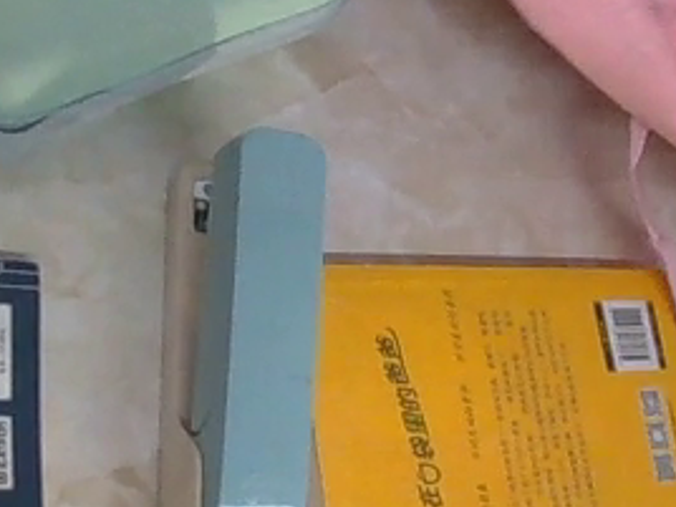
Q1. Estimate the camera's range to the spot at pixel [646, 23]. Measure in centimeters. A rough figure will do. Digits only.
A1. 42

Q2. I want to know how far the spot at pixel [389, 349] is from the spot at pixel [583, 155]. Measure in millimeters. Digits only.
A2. 175

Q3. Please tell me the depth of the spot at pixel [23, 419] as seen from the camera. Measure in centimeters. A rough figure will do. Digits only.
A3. 32

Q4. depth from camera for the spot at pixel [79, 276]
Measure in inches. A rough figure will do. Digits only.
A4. 14

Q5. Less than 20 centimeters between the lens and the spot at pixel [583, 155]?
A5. no

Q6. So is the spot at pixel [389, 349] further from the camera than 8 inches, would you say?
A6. yes

